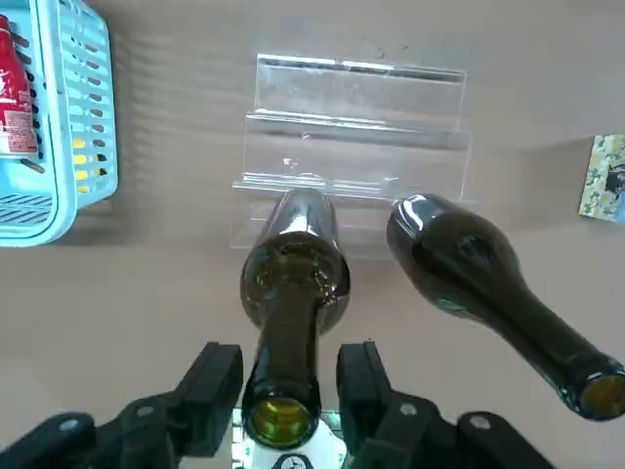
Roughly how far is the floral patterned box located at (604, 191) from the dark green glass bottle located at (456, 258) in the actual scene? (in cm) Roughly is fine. It comes to 41 centimeters.
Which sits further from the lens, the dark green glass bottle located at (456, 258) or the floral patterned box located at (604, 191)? Farther: the floral patterned box
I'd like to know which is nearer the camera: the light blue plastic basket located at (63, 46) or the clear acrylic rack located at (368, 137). The light blue plastic basket sits closer.
